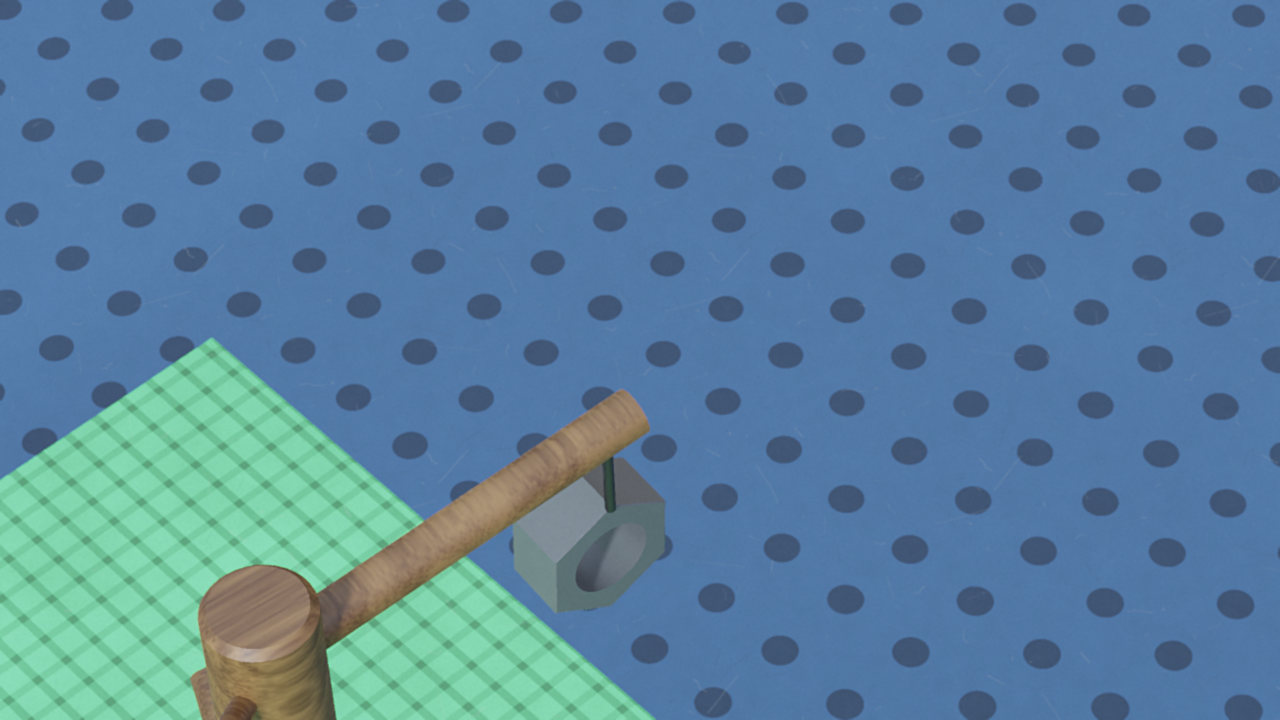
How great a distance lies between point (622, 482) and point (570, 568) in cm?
2.4

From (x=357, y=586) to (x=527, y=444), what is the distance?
1572 mm

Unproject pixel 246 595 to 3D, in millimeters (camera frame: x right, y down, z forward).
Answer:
(-85, 51, 860)

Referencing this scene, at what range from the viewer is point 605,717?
145.5 centimetres

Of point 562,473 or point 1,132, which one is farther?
point 1,132

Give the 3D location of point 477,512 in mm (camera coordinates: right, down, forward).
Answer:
(-36, 34, 882)

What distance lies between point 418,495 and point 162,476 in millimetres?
886

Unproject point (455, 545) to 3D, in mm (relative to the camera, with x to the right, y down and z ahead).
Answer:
(-41, 41, 880)

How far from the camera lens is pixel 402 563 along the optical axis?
876 millimetres

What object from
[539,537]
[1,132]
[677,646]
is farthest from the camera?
[1,132]

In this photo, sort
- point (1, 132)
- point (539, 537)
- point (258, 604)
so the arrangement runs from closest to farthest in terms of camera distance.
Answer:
point (258, 604) → point (539, 537) → point (1, 132)

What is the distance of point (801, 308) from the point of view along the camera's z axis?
98.89 inches

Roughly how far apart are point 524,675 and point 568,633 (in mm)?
881

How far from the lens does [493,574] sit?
93.65 inches

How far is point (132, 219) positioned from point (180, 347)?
11.9 centimetres

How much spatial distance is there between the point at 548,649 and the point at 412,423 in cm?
99.1

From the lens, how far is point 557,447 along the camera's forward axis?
88.9cm

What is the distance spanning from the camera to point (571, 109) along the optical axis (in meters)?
2.634

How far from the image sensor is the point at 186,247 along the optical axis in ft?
8.405

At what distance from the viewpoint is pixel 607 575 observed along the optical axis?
94.1 cm

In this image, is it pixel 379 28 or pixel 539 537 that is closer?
pixel 539 537

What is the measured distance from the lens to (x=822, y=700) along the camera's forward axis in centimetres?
231.1
